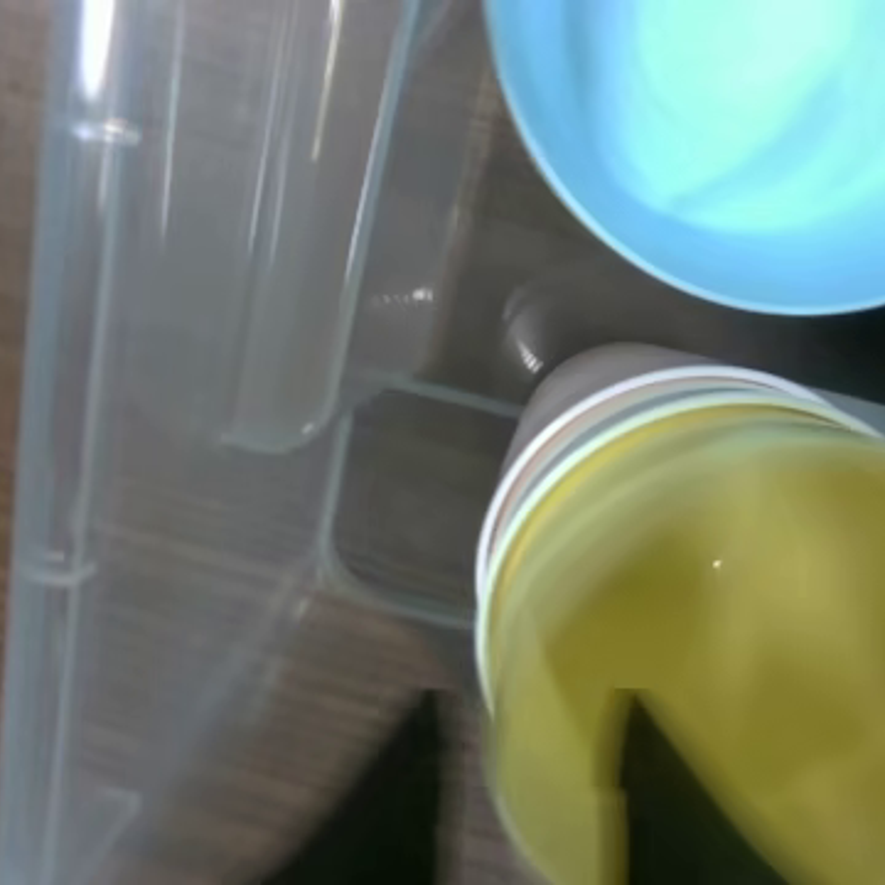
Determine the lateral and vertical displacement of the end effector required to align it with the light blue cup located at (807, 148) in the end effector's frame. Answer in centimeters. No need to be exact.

6cm to the right and 5cm up.

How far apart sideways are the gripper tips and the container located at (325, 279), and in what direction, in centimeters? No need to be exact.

6cm to the left.

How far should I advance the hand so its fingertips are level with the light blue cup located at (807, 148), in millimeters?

128mm.

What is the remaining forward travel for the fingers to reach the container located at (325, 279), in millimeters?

143mm.

